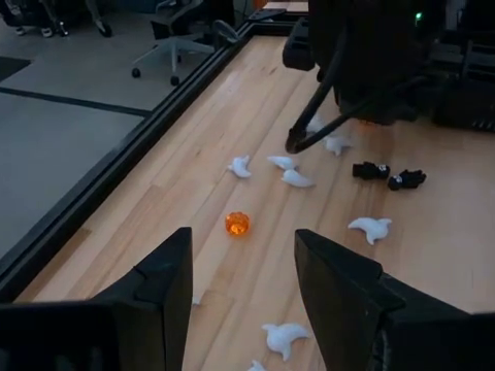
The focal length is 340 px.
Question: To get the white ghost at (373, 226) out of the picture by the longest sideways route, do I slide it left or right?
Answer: left

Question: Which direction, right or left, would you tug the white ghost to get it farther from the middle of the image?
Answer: right

